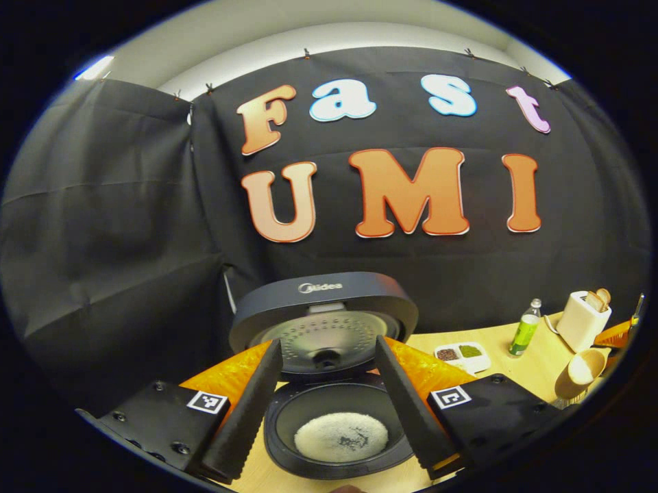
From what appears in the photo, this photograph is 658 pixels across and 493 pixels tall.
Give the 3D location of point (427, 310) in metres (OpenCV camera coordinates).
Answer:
(0.328, 0.240, 0.649)

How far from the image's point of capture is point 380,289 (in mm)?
193

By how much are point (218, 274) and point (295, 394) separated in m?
0.800

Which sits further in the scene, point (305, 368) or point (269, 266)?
point (269, 266)

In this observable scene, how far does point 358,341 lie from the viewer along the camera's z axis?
0.912 ft

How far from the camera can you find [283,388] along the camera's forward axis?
1.053ft

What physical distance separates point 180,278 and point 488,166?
1170 millimetres

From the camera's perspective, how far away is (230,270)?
0.962m

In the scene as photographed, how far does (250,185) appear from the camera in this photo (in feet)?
2.661

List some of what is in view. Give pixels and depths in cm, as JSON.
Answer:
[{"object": "rice cooker", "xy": [328, 383], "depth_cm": 32.2}]

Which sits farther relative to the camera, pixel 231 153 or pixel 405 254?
pixel 231 153

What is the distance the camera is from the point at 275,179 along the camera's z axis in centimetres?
76.9

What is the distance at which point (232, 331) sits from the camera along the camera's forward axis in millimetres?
195

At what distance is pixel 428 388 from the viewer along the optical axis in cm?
7.3

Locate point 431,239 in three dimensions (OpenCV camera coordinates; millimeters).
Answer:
(307, -25, 607)

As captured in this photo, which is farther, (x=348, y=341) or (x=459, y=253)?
(x=459, y=253)

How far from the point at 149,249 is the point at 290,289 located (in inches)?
27.76

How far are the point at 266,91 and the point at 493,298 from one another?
1299 millimetres
